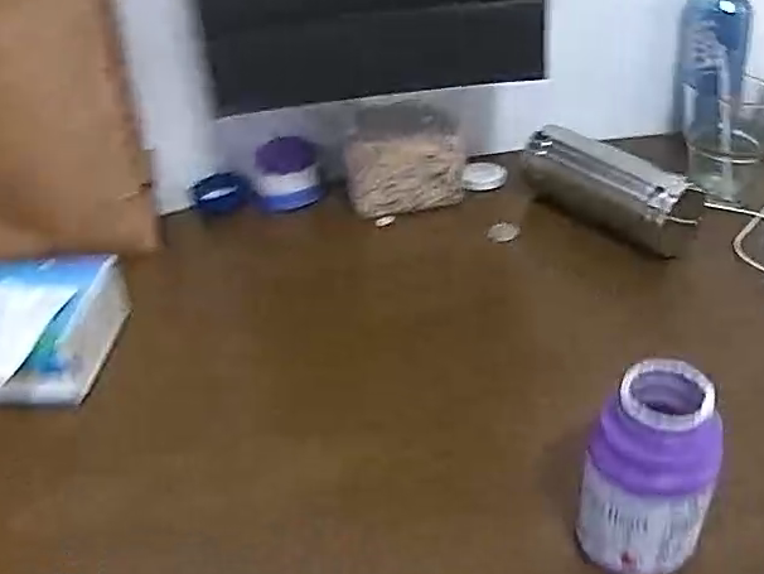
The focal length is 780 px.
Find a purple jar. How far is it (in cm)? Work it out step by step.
Position in the image: (651, 488)
Endpoints: (583, 453), (717, 486)
Apparent size = sqrt((717 - 583)^2 + (486 - 453)^2) = 138 px
True size ≈ 6.2 cm
Depth = focal length * true size / apparent size = 780 * 6.2 / 138 = 35.0 cm
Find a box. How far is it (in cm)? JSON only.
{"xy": [27, 331], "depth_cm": 44.7}
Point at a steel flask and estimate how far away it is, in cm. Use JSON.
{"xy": [613, 192], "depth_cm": 57.9}
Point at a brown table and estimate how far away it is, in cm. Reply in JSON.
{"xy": [317, 375], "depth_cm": 49.2}
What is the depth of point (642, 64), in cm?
71.9
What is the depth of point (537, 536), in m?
0.389
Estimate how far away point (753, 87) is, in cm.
75.9
